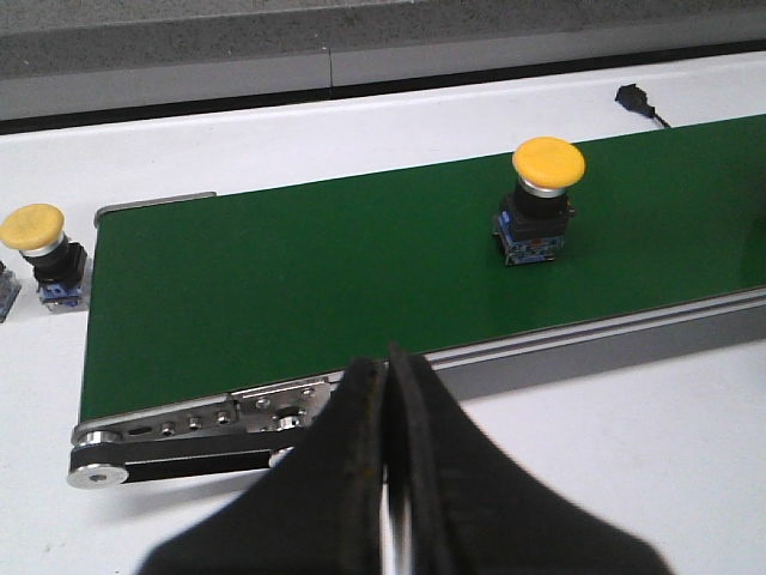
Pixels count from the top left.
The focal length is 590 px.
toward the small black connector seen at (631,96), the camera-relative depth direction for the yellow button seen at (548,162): farther
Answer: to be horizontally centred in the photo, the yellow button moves left.
